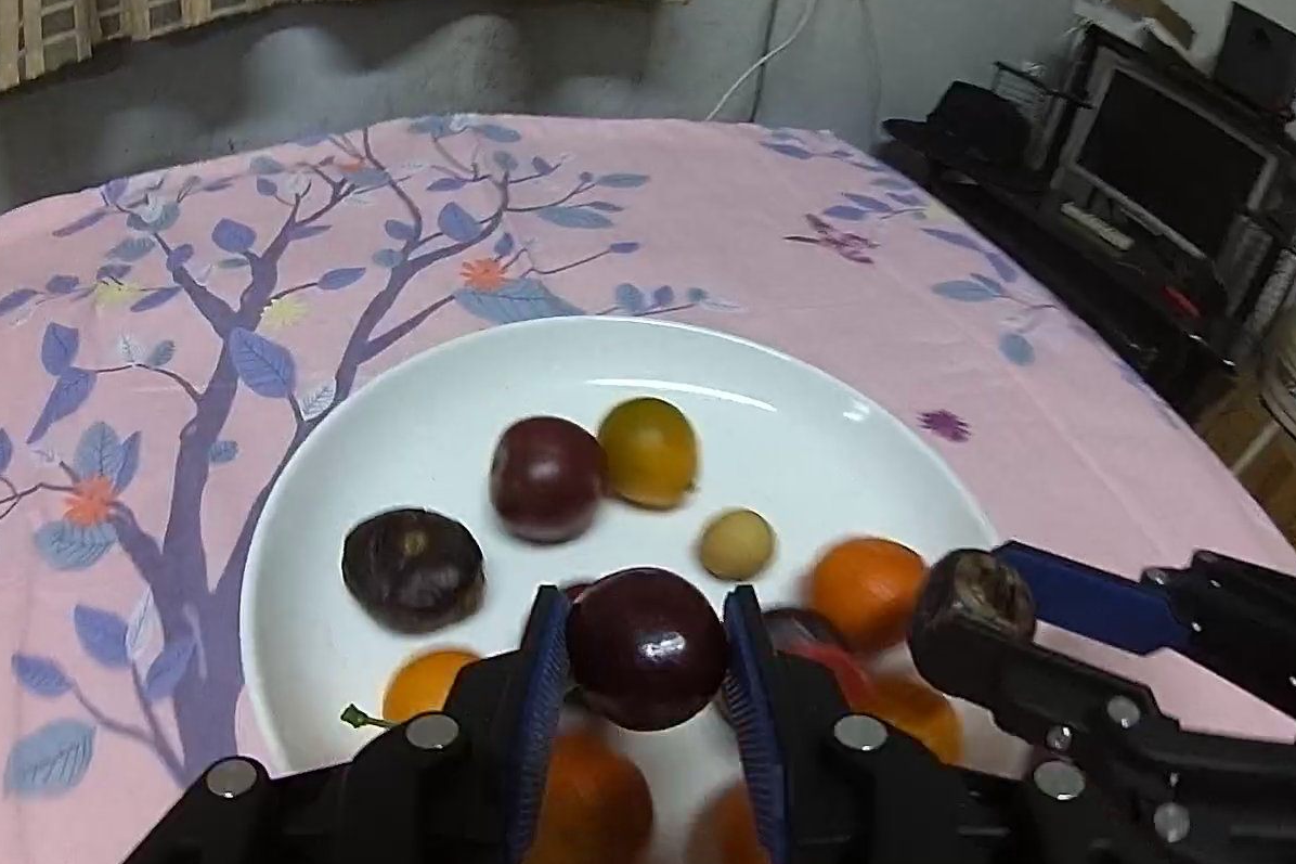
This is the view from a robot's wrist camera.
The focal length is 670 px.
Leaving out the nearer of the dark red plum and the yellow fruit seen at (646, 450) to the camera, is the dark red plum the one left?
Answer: no
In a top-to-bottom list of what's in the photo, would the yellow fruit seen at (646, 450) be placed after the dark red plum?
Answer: no
